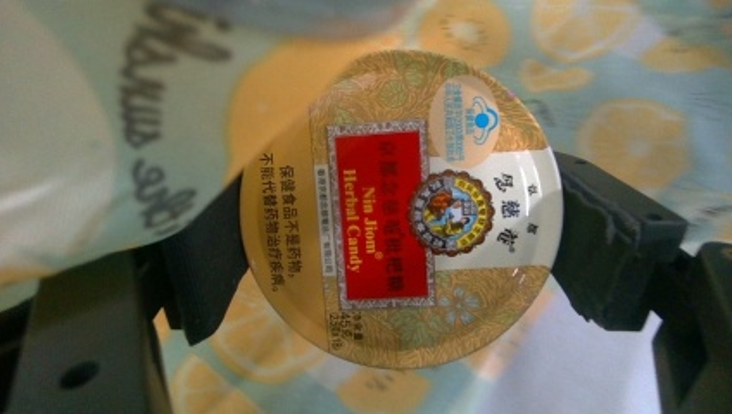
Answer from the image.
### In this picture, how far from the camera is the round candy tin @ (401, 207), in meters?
The camera is 0.071 meters from the round candy tin @ (401, 207).

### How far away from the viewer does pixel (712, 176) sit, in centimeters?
The depth is 16.3 centimeters.

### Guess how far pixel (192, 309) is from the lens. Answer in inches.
Somewhere near 2.6 inches.

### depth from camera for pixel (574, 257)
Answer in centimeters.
Roughly 7.5 centimeters.

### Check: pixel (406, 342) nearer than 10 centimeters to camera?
yep

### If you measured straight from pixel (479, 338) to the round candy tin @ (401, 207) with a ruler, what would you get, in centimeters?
Around 3.0 centimeters, point to point.

